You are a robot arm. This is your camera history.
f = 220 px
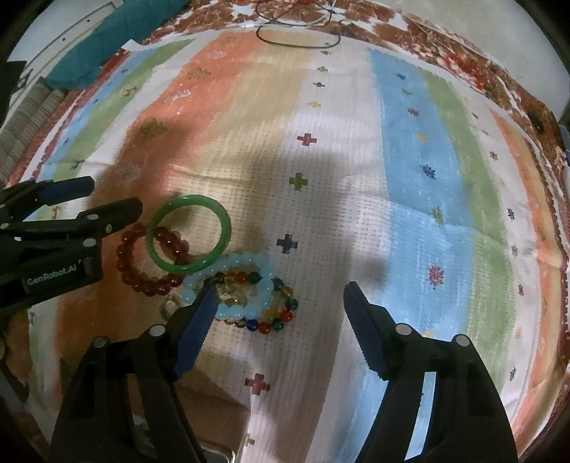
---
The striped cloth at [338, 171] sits nineteen centimetres from the camera.
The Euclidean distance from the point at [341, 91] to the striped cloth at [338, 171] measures fourteen centimetres.
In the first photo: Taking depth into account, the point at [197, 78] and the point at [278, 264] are thirty centimetres apart.
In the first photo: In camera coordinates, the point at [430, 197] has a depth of nineteen centimetres.
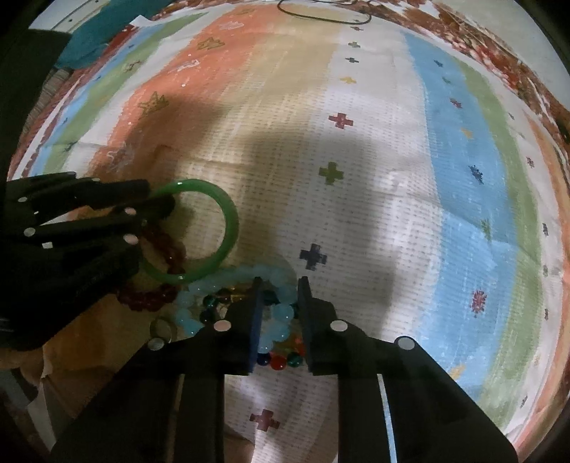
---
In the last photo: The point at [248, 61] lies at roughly eighteen centimetres from the camera.
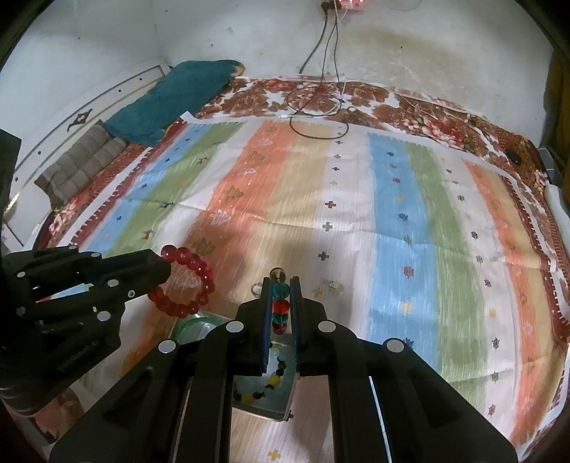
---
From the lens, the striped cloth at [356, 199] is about forty centimetres away.
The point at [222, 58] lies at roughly seventy-nine centimetres from the camera.
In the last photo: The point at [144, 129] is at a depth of sixty-two centimetres.
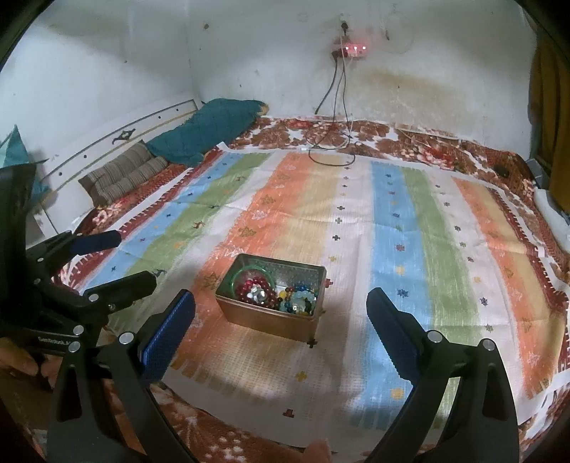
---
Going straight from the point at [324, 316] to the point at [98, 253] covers fifty-eight centimetres.
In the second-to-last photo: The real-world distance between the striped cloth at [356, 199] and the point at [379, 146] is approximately twenty-four centimetres.
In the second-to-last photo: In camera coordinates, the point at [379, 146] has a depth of fifty-two centimetres.
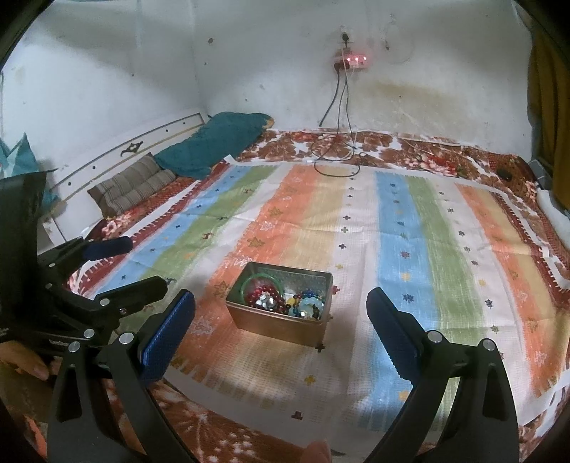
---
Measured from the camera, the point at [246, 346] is twenty-nine centimetres away.
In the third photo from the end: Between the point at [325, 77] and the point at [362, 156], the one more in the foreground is the point at [362, 156].
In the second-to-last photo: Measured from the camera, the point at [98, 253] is forty-three centimetres away.
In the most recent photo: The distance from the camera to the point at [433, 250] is forty-one centimetres.
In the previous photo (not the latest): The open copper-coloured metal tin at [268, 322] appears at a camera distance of twenty-eight centimetres.
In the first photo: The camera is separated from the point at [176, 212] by eighteen centimetres.
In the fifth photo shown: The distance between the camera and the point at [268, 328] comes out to twenty-nine centimetres.
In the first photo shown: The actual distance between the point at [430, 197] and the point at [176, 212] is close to twenty-five centimetres.
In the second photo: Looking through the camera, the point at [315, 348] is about seven centimetres away.
